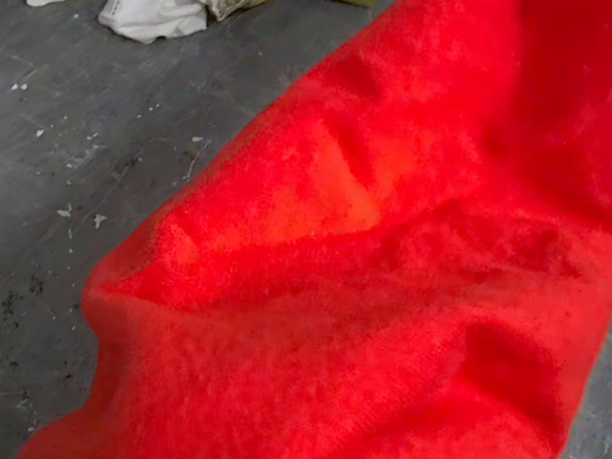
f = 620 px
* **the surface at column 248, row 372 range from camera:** 90 mm
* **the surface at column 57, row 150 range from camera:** 435 mm
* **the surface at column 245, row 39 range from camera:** 590 mm
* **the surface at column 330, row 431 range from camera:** 91 mm
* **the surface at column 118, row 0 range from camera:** 522 mm
